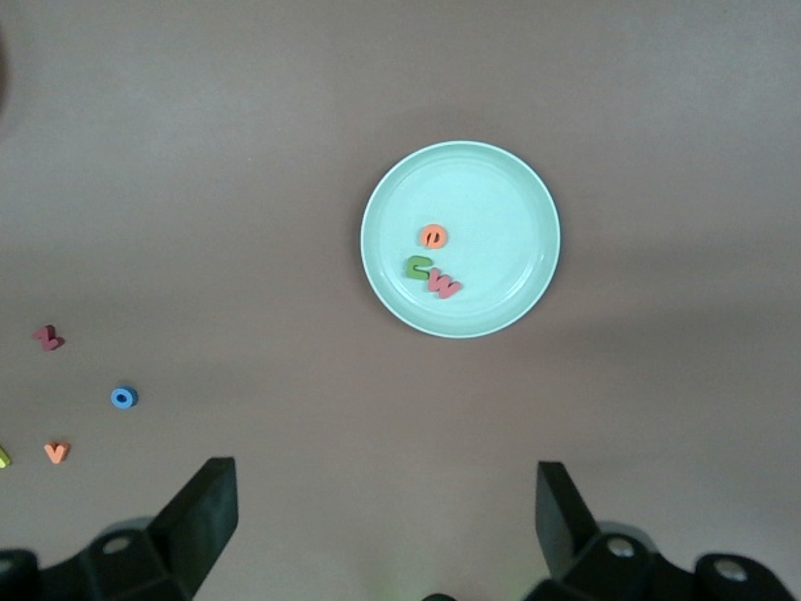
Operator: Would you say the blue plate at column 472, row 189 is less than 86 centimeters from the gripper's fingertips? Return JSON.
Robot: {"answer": true}
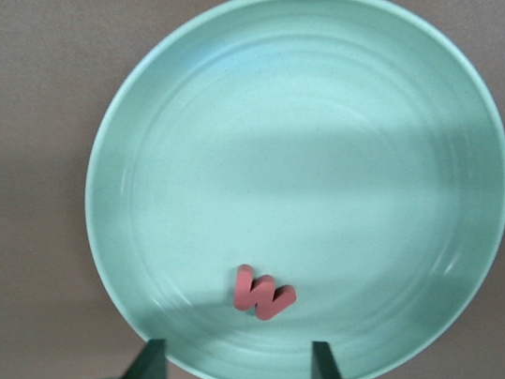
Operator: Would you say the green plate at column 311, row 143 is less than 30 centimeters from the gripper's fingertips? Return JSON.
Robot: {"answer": true}
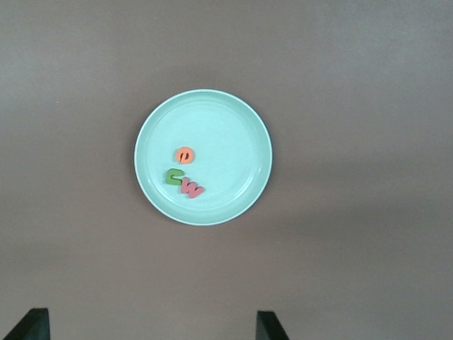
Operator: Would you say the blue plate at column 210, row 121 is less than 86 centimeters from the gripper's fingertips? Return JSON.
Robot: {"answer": true}
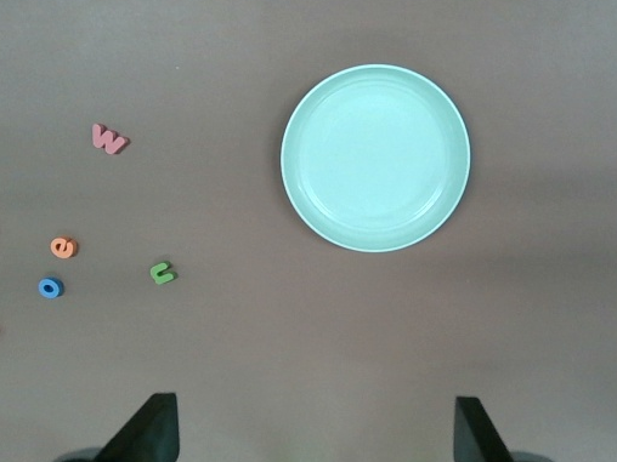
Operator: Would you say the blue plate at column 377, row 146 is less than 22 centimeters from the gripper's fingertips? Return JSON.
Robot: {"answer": false}
